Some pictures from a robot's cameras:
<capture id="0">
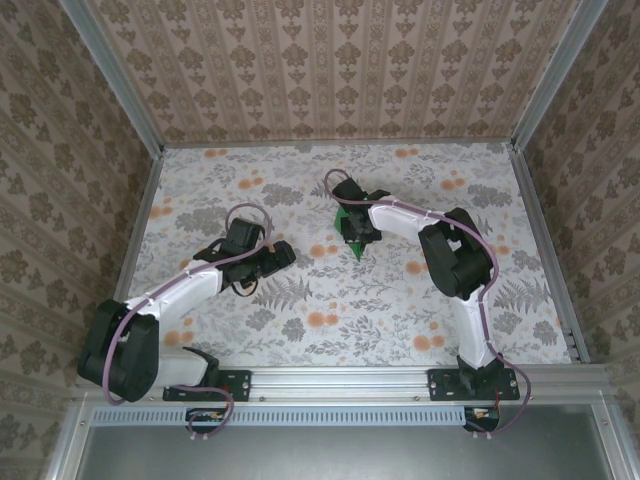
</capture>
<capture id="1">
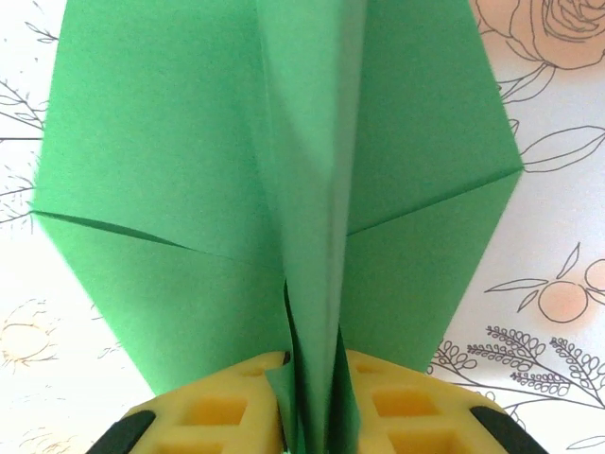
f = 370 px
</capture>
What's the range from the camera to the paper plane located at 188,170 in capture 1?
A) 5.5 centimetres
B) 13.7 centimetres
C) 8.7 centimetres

C

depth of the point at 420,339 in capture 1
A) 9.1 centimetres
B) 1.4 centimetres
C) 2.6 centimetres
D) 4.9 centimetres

A

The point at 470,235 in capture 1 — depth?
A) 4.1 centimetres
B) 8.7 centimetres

B

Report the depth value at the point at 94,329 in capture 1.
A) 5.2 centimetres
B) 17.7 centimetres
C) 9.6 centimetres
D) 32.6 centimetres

C

